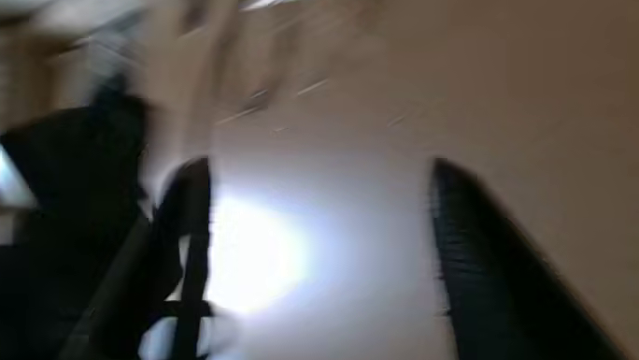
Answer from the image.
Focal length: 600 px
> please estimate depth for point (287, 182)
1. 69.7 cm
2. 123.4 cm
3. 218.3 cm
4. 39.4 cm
1
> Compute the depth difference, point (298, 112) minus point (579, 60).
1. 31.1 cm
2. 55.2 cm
1
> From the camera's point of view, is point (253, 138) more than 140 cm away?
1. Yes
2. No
2
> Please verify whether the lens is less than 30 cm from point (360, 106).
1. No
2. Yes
1
